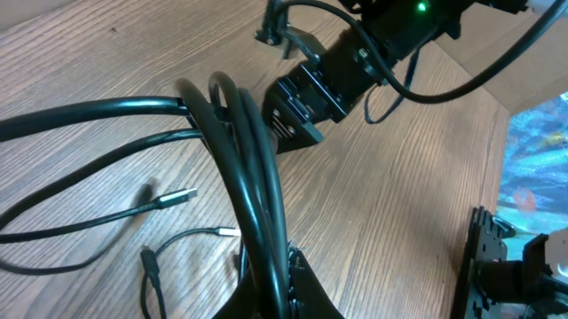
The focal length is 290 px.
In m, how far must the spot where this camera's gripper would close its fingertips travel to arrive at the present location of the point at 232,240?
0.291

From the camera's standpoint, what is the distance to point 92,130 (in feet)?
1.149

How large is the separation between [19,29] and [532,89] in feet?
3.514

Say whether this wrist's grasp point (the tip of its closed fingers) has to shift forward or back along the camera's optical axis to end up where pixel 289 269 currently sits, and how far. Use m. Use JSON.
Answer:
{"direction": "back", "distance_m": 0.020}

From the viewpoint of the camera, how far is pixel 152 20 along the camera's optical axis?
0.445m

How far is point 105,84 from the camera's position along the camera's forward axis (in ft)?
1.240

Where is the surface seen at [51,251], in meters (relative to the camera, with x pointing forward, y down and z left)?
(0.292, 0.093, 0.238)

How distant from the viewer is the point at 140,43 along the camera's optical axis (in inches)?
16.62

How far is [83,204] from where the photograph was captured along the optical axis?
31.8 centimetres

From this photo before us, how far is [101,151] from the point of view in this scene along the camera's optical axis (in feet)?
1.134

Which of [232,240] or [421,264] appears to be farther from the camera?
[421,264]

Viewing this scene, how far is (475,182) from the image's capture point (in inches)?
24.66

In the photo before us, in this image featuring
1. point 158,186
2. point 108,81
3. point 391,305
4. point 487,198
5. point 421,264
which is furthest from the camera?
point 487,198

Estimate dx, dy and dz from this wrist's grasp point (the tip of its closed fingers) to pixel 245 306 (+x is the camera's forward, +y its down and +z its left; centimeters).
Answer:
(-3.7, -0.4, 0.7)

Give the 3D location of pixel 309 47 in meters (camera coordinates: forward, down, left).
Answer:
(0.282, -0.110, -0.024)

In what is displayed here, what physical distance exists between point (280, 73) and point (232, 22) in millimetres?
125

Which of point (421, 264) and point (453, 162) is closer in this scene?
point (421, 264)

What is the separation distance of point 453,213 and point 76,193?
618mm

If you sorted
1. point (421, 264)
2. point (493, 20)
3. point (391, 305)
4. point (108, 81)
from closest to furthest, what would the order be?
point (108, 81), point (391, 305), point (421, 264), point (493, 20)

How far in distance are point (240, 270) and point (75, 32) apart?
38.8cm

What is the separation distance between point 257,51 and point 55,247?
402mm

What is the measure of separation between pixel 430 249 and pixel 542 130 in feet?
2.117

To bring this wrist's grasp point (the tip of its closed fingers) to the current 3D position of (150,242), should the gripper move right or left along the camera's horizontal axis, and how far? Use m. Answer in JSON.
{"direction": "left", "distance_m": 0.154}

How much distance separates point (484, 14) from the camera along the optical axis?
70.2cm

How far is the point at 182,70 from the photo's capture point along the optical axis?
1.424 feet

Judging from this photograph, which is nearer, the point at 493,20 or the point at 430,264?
the point at 430,264

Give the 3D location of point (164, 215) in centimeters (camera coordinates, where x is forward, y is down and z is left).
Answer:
(34.8, 6.7, 14.5)
